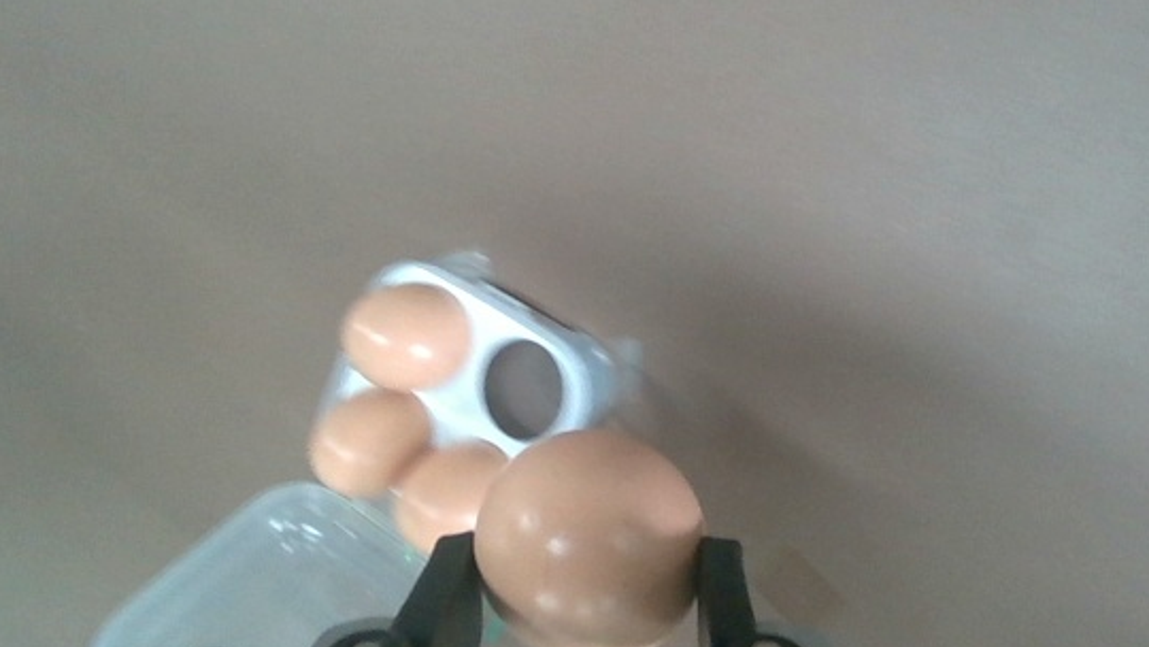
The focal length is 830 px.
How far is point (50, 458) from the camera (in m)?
0.442
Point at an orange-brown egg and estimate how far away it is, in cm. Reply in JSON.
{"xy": [375, 433], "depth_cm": 30.4}
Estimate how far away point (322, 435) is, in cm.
30.7
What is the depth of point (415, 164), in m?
0.360
